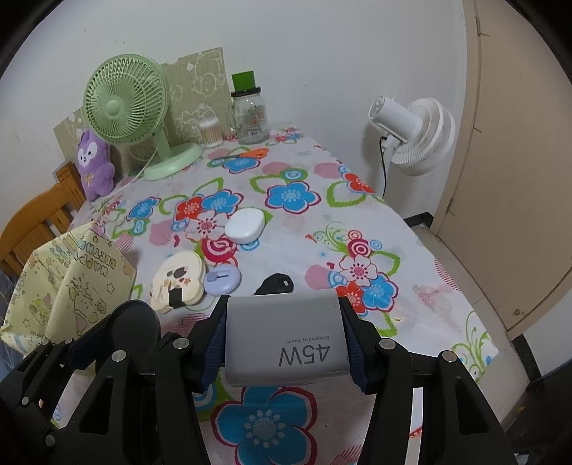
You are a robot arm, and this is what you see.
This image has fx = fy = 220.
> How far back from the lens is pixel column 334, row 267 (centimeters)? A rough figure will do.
23 centimeters
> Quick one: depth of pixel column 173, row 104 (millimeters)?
474 millimeters
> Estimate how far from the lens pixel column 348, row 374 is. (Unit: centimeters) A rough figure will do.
8 centimeters
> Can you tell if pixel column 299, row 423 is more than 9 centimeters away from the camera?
yes
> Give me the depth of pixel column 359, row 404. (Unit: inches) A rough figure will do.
5 inches
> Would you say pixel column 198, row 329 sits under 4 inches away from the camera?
yes
